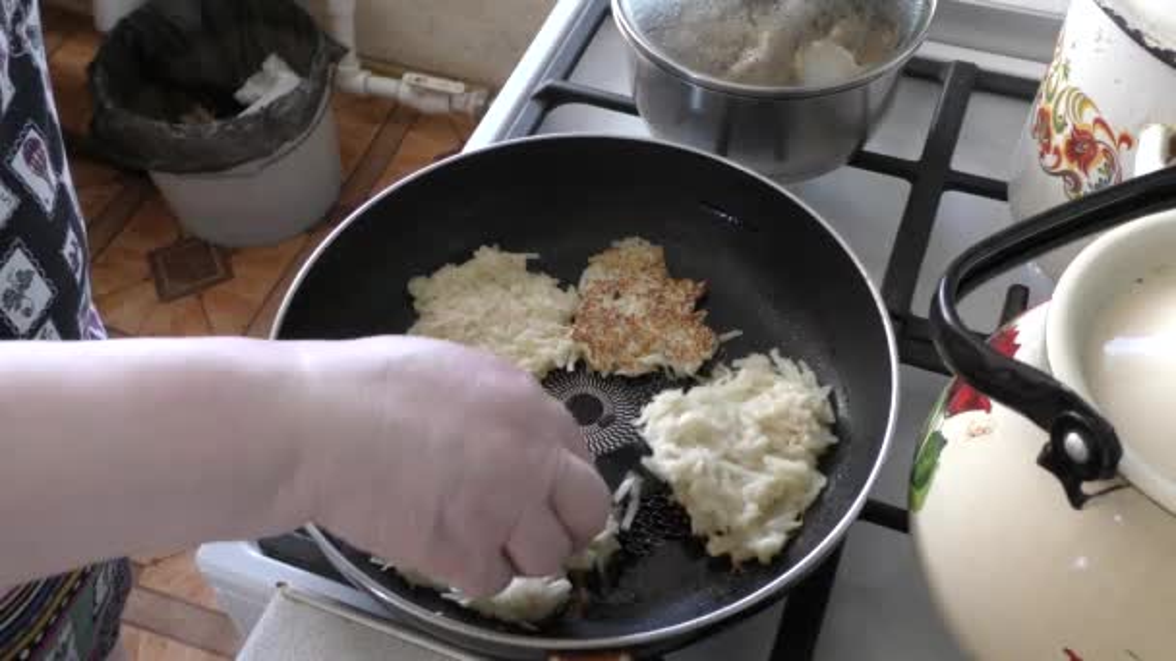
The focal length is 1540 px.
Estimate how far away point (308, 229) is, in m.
2.094
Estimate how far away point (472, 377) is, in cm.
79.3
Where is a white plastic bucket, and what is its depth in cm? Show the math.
Pixel: (262, 190)
Edge pixels: (180, 221), (339, 163)
Size in the image = sqrt((339 - 180)^2 + (221 - 163)^2) = 169 px
Actual size: about 22.0 cm
Depth = focal length * actual size / size in the image = 1540 * 22.0 / 169 = 200.5 cm
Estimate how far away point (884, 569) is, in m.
0.958
